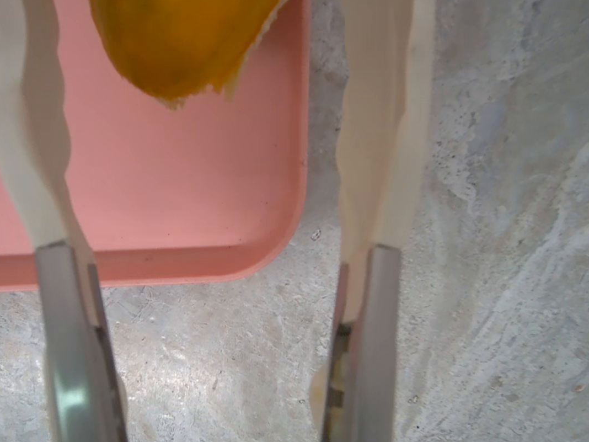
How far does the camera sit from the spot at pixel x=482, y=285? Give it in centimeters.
18.6 cm
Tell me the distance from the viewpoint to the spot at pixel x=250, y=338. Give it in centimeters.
16.7 cm
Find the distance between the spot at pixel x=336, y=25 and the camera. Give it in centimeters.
15.4 cm
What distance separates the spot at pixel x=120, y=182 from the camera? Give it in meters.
0.141 m
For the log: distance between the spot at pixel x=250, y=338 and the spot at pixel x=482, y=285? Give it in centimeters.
11.0 cm
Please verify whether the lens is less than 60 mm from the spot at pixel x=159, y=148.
No
